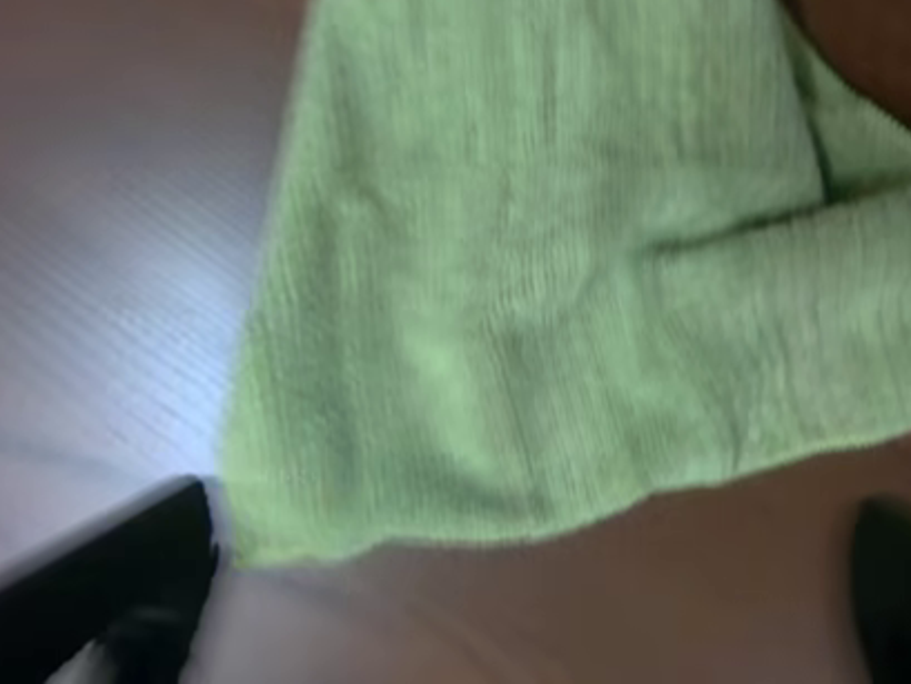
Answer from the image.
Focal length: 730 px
- Tell me how far the end effector's fingertips are from the cloth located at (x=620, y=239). Use millimeters. Digits only.
= 182
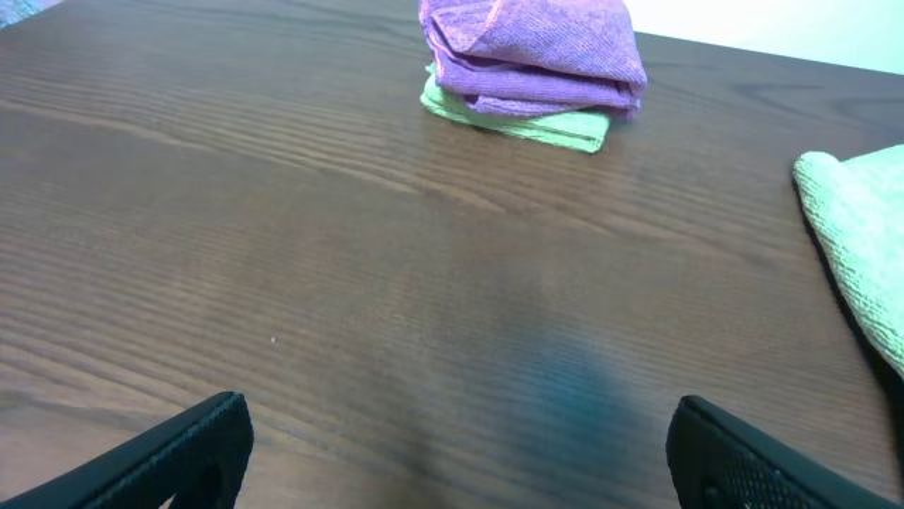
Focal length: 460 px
- Tell me how far the end effector's fingertips are from the purple cloth located at (x=538, y=57). Use millimeters. Digits only.
= 272
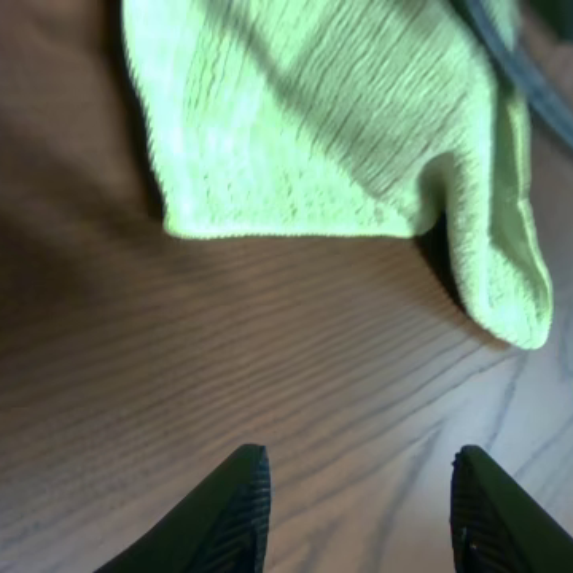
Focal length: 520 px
- Tell me how far the end effector's fingertips are from the cloth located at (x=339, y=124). Use millimeters. Digits only.
= 146
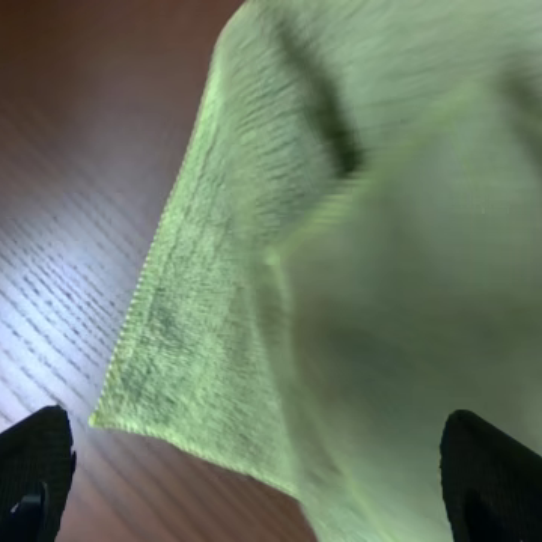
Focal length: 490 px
- Tell me how far the end effector's fingertips are from the cloth located at (x=414, y=271). Use millimeters. Digits only.
= 88
